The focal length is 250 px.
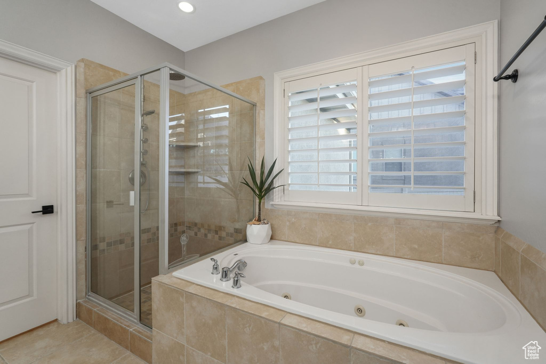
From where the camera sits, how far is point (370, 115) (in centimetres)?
187

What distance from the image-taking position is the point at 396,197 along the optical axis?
1780mm

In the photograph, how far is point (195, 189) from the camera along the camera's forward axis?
1767 millimetres

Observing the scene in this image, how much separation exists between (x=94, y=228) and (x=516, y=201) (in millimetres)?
2771

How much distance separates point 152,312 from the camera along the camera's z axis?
145 centimetres

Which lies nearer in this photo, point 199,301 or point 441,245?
point 199,301

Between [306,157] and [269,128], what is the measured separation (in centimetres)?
46

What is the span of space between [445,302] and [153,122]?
2062 mm

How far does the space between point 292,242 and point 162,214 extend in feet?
3.72

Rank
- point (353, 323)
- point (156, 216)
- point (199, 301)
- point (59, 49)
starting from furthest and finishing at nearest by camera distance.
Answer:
1. point (59, 49)
2. point (156, 216)
3. point (199, 301)
4. point (353, 323)

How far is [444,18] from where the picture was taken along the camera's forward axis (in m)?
1.63

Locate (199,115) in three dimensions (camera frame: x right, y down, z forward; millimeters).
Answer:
(-526, -478, 1779)

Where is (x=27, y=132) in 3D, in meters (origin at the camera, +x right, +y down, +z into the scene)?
(-1.75, -0.35, 1.77)

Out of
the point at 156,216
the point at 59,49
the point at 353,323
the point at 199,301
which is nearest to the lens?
the point at 353,323

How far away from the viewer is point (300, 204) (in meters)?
2.11

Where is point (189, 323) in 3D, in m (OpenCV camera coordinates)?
(-0.44, 0.74, 1.30)

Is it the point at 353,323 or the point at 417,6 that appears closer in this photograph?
the point at 353,323

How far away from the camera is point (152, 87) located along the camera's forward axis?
160cm

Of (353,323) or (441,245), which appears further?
(441,245)

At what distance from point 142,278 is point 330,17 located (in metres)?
2.43

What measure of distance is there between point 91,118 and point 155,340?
1.72 meters

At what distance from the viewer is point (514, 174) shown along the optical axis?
1.28 metres

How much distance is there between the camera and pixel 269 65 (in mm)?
2301
